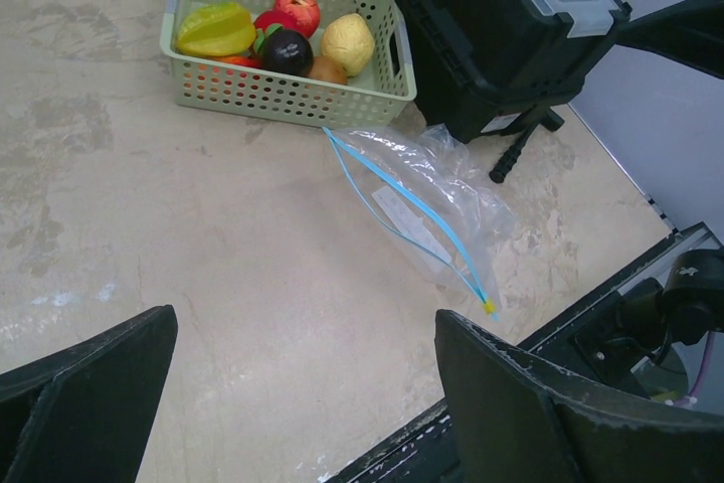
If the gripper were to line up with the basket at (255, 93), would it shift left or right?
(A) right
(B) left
(B) left
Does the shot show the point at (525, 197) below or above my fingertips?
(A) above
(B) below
(A) above
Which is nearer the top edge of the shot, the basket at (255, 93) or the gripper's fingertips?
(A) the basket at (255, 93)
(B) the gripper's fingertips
(A) the basket at (255, 93)
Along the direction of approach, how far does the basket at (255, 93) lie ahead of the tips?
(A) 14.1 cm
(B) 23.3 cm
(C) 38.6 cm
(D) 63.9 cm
(C) 38.6 cm
